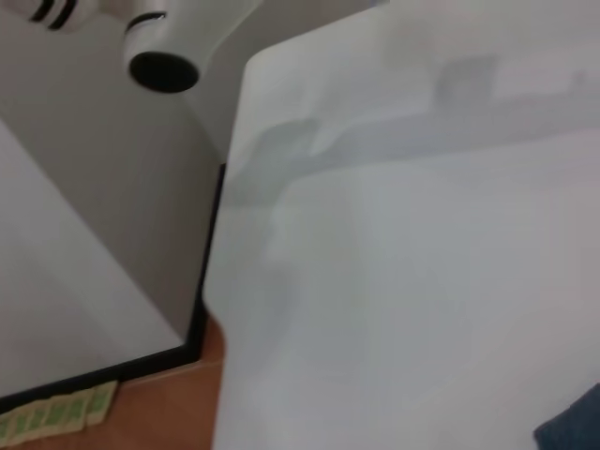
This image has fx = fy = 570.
- What's the straight distance from the surface at <151, 340> over to the surface at <429, 180>? Roughly is fine. Write numbers in words.
- Nine hundred seventy-eight millimetres.
- Please identify which of the surface at <314, 346> and the surface at <174, 361> is nearest the camera.
- The surface at <314, 346>.
- Find the depth of the floor. Roughly is fine. Write numbers in words.
- One thousand two hundred thirty millimetres.
